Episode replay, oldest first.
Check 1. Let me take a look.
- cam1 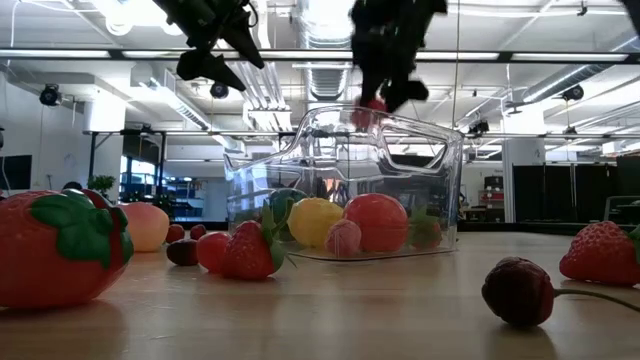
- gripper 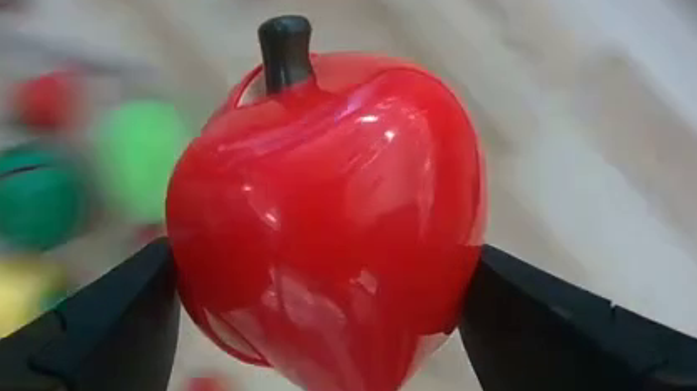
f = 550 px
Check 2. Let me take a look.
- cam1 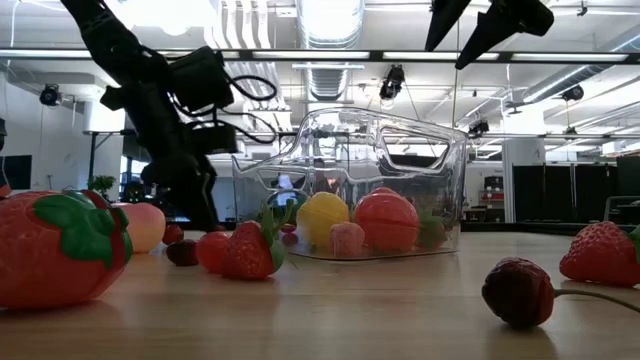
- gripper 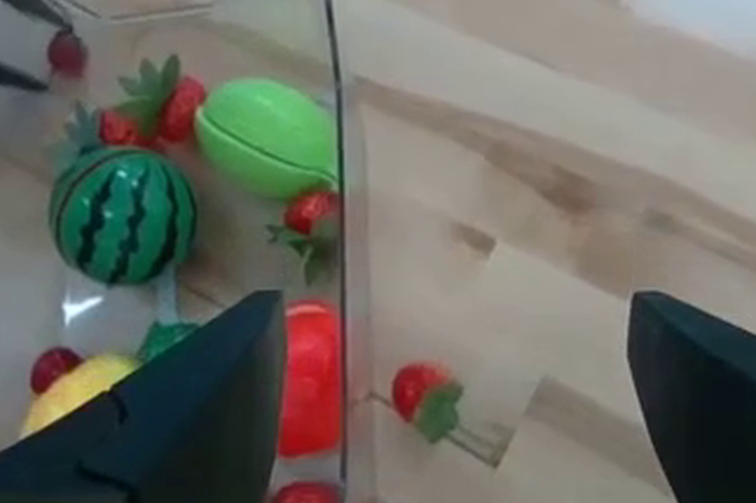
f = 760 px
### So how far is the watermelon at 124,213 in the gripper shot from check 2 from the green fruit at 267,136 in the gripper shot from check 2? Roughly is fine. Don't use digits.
Seven centimetres.

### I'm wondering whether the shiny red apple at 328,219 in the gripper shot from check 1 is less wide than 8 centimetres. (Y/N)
Y.

